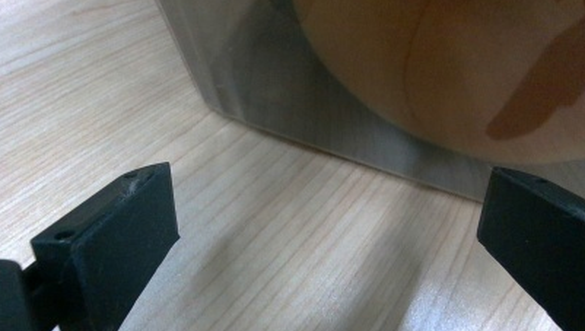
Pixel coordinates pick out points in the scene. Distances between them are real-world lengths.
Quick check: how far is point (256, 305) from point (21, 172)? around 10.5cm
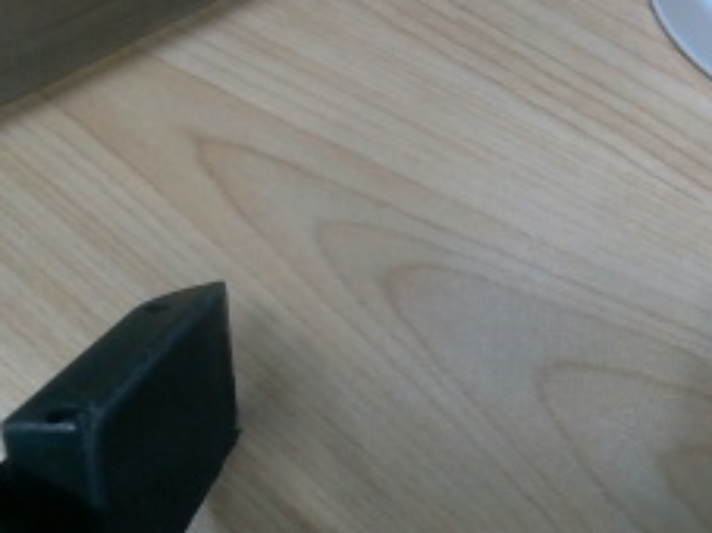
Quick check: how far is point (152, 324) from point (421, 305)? around 4.6cm
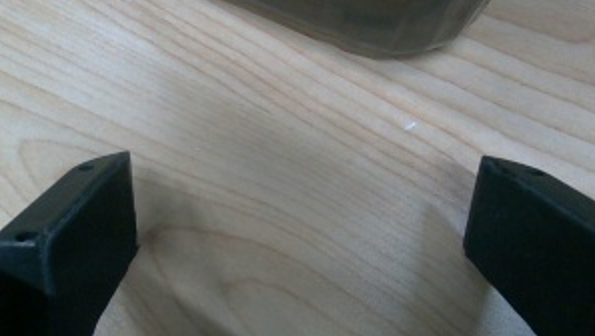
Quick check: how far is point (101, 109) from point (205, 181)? around 3.7cm
